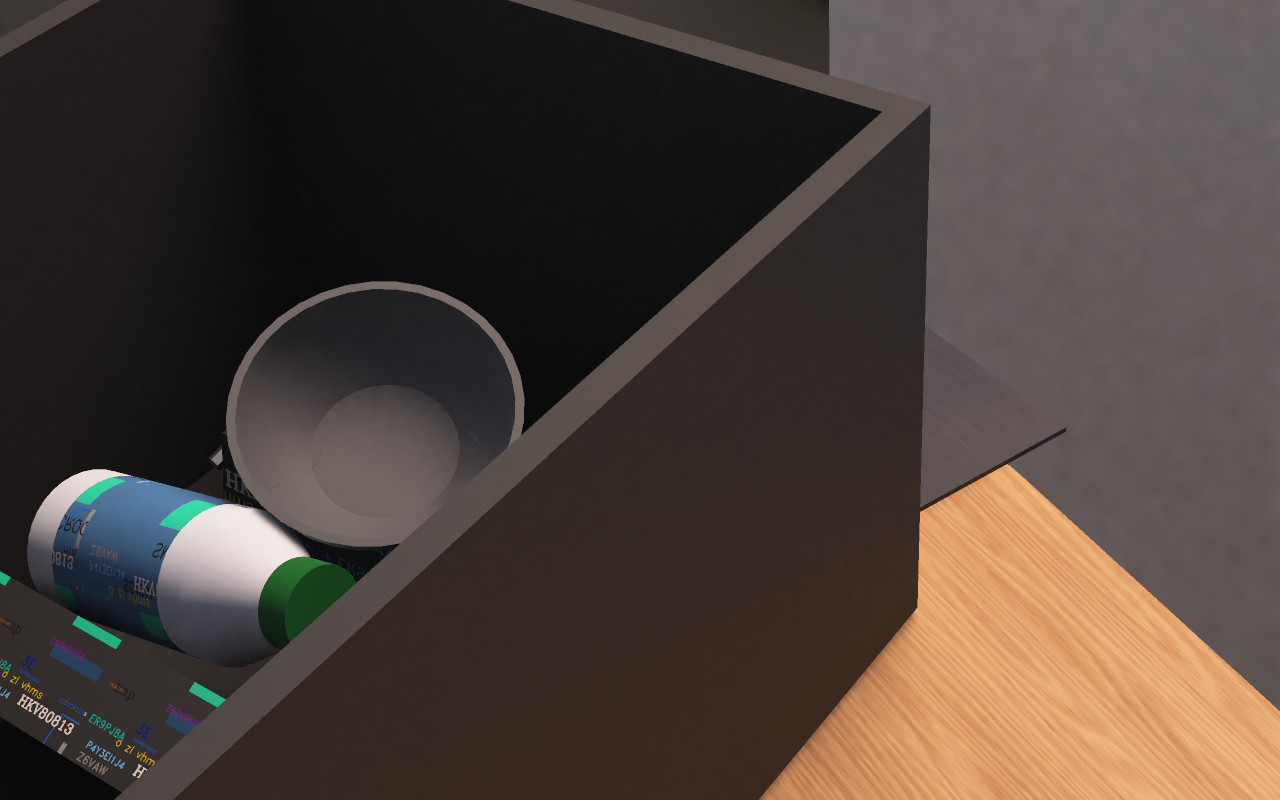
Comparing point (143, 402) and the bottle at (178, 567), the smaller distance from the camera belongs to the bottle at (178, 567).
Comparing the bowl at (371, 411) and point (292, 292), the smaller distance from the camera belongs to the bowl at (371, 411).
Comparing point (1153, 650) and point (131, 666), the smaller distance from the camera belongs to point (131, 666).
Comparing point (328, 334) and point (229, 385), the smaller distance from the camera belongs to point (328, 334).
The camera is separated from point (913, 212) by 634 mm.
